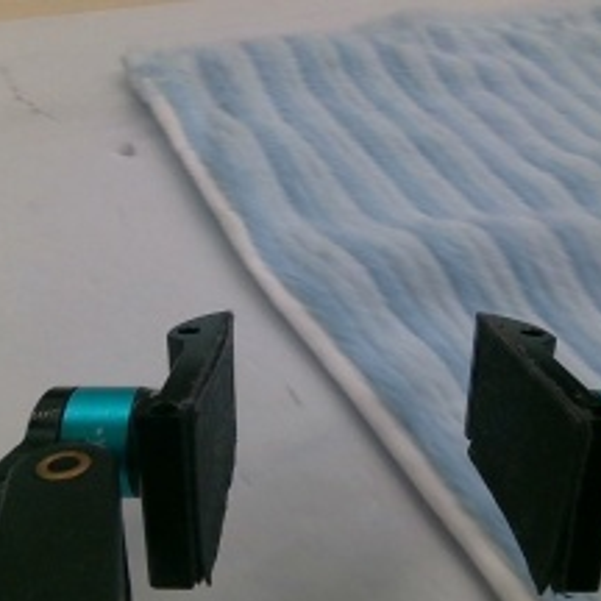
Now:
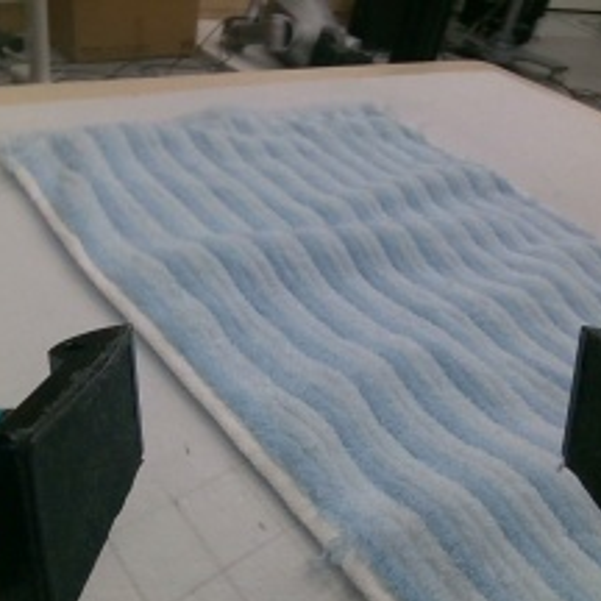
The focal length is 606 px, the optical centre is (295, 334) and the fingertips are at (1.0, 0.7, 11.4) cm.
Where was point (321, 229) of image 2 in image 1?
[575, 213]
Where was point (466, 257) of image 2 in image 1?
out of view
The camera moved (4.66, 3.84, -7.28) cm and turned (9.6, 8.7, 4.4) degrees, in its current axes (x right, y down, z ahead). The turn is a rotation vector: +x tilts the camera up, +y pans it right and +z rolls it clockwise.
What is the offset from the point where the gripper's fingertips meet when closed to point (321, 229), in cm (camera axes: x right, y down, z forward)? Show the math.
Same point in image 1: (575, 213)
Lens distortion: small
Without the rotation = (575, 213) rotated by (-9.6, -8.7, -4.4) degrees = (460, 304)
Shift in x = 460 - 321 = 139 px
Pixels from centre = 460 - 295 = 165 px
Depth = (focal length * move right - pixels from centre * move ahead) / shift = (606 * 4.66 - 165 * (-7.28)) / 139 = (2823.96 - (-1201.2)) / 139 = 4025.16 / 139 = 29.0 cm
Right of the camera = (x - centre x) * depth / focal length = (321 - 295) * 29.0 / 606 = 1.2 cm
Down from the camera = (y - centre y) * depth / focal length = (229 - 334) * 29.0 / 606 = -5.0 cm
From the fingertips = (right, down, depth) - fingertips = (1.2, -5.0, 29.0) - (1.0, 0.7, 11.4) = (0.2, -5.7, 17.6) cm
Would closing now pinch that exact spot? no
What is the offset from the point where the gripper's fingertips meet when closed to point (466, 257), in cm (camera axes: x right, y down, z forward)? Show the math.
Same point in image 1: out of view, so can't triangulate
Estimated depth: about 30.1 cm
Right of the camera = (x - centre x) * depth / focal length = (466 - 295) * 30.1 / 606 = 8.5 cm
Down from the camera = (y - centre y) * depth / focal length = (257 - 334) * 30.1 / 606 = -3.8 cm
From the fingertips = (right, down, depth) - fingertips = (8.5, -3.8, 30.1) - (1.0, 0.7, 11.4) = (7.5, -4.5, 18.7) cm
Would closing now pinch that exact spot? no
